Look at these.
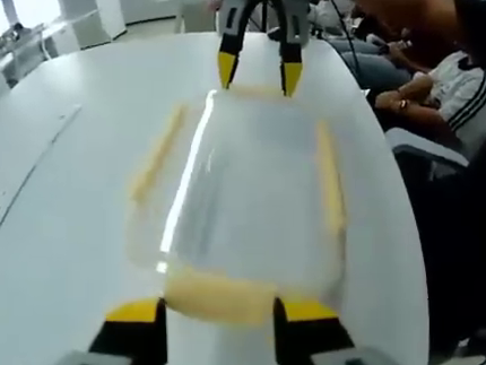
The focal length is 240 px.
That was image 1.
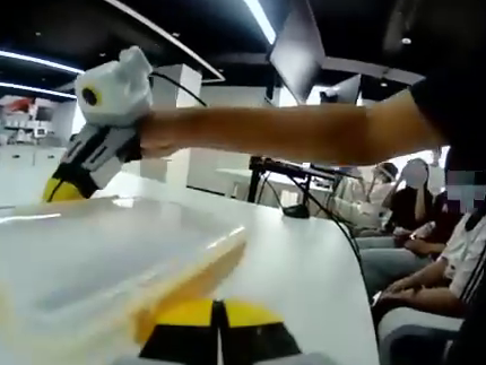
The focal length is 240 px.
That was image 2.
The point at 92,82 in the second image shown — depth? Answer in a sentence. From where the picture was taken, the point at 92,82 in the second image shown is about 18.6 cm away.
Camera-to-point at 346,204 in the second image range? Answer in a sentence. The point at 346,204 in the second image lies at roughly 239.7 cm from the camera.
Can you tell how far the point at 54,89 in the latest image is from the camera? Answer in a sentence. The camera depth at the point at 54,89 in the latest image is 448.2 cm.
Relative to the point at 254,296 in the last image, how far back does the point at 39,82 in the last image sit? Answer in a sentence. The extra depth of the point at 39,82 in the last image over the point at 254,296 in the last image is 383.9 cm.
